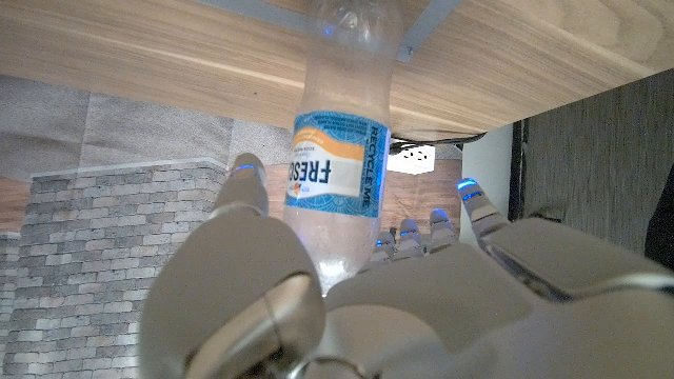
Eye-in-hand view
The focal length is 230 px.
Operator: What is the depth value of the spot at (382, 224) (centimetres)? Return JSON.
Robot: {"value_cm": 58.0}
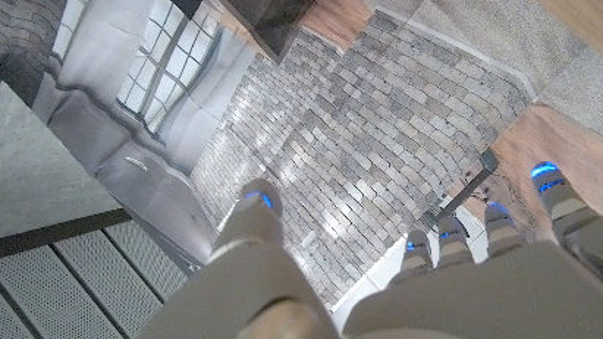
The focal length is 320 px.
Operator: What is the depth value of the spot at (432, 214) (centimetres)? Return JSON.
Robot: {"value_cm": 54.2}
